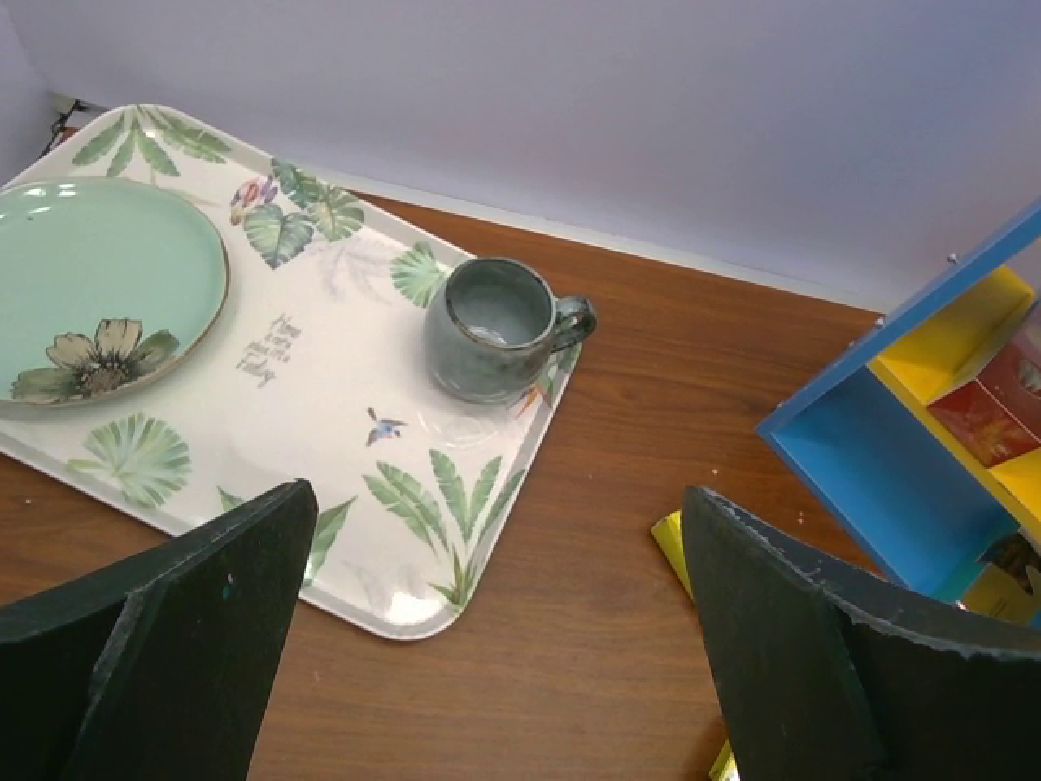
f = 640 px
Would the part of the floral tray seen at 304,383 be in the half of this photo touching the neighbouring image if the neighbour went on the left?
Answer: yes
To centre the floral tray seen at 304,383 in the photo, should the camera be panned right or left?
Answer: left
